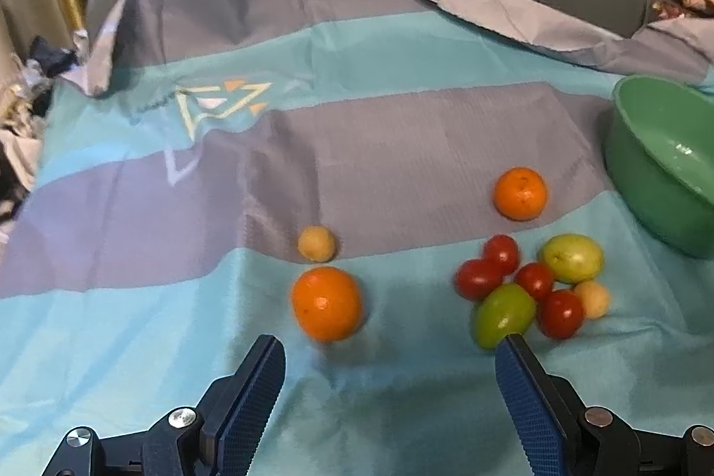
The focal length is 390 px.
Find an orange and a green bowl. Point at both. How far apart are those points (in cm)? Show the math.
Orange: at (323, 294), depth ≈ 21.5 cm
Green bowl: at (697, 198), depth ≈ 21.4 cm
Gap in the image plane ≈ 26.5 cm
Depth gap = 21.5 - 21.4 = 0.1 cm
Straight-line distance = √(gap in the image plane² + depth gap²) = √(26.5² + 0.1²) = 26.5 cm
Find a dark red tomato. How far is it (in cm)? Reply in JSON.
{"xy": [561, 311], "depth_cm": 22.2}
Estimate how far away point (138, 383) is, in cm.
20.7
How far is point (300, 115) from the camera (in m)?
0.347
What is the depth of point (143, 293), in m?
0.253
